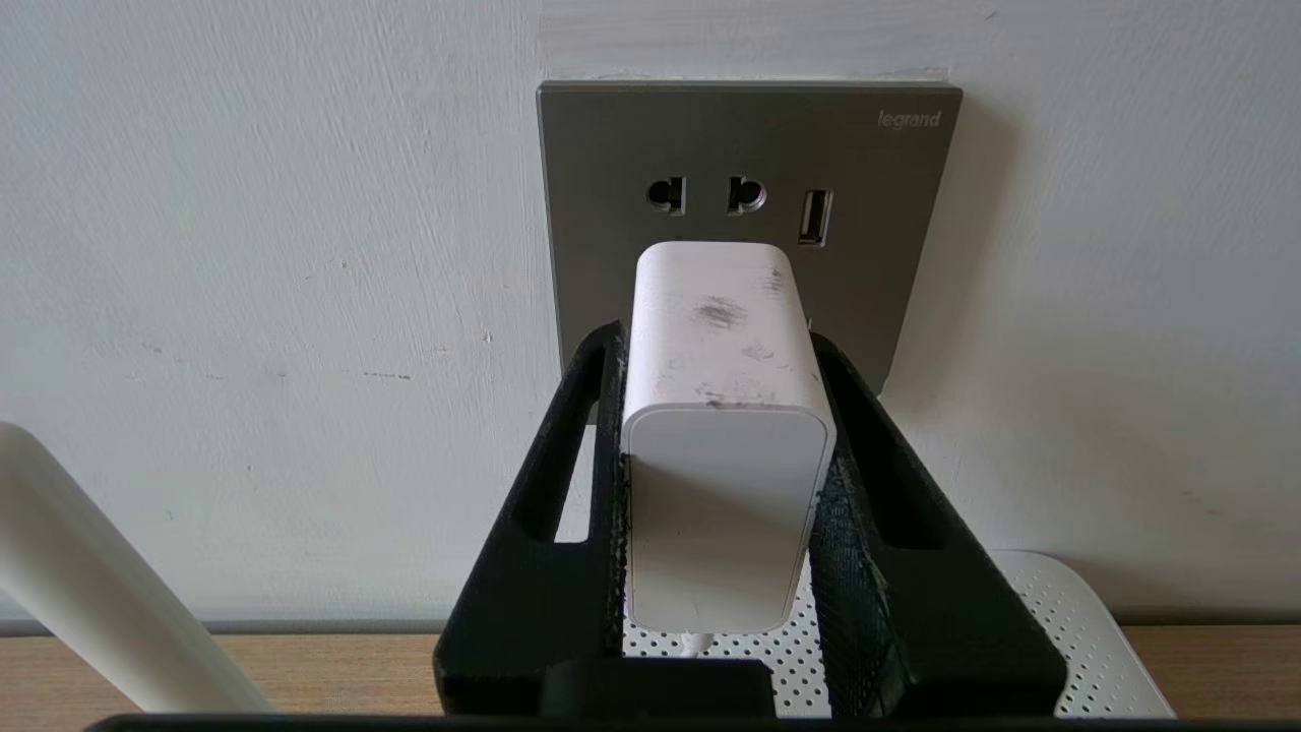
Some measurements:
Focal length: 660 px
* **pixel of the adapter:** column 725, row 407
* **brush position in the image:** Not in view
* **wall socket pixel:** column 747, row 153
